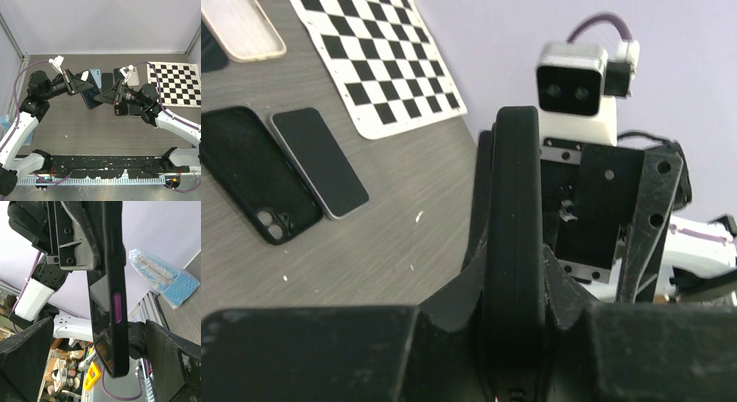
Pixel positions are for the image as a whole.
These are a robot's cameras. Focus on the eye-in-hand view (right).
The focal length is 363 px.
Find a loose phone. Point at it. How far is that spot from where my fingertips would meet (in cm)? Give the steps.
Where the fingertips would meet: pixel (512, 246), depth ≈ 14.9 cm
Loose phone: pixel (320, 159), depth ≈ 46.0 cm
Forward = object depth - fingertip depth = 46.0 - 14.9 = 31.1 cm
Right of the fingertips ≈ -25.3 cm
Down from the fingertips ≈ -7.2 cm
Total distance = sqrt(forward^2 + right^2 + down^2) = sqrt(31.1^2 + (-25.3)^2 + (-7.2)^2) = 40.7 cm
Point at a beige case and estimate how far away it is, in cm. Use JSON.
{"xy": [240, 29], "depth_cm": 42.4}
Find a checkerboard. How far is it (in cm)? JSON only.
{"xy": [383, 58], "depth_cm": 63.6}
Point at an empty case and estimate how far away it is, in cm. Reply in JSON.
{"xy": [249, 171], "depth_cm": 38.4}
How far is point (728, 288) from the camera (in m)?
0.483
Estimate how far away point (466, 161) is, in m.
0.779
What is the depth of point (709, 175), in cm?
74.9
